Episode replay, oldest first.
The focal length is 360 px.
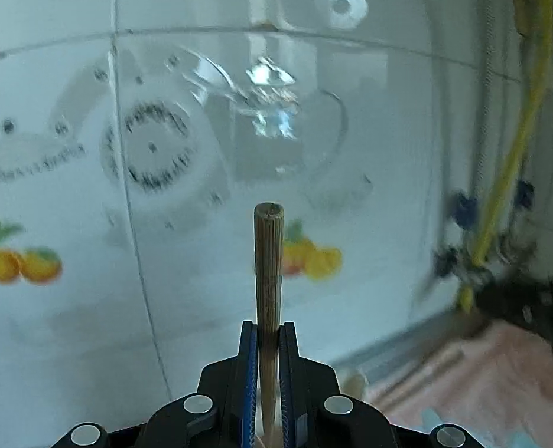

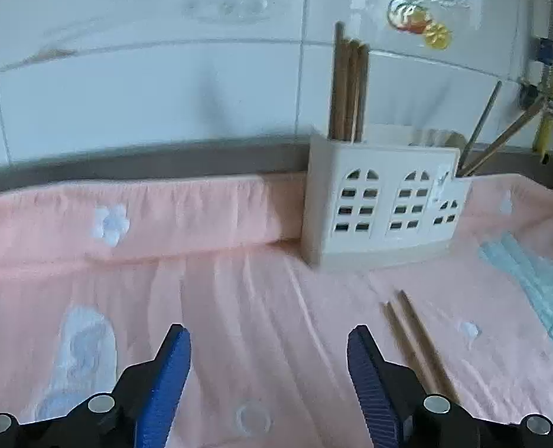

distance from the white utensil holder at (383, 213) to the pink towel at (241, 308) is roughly 17 cm
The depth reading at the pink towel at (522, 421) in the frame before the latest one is 39 cm.
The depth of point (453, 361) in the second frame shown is 28 cm.
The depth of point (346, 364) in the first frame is 42 cm.
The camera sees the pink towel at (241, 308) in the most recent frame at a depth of 32 cm.
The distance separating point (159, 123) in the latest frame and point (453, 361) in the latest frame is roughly 37 cm.
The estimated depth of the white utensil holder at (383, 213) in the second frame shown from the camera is 36 cm.
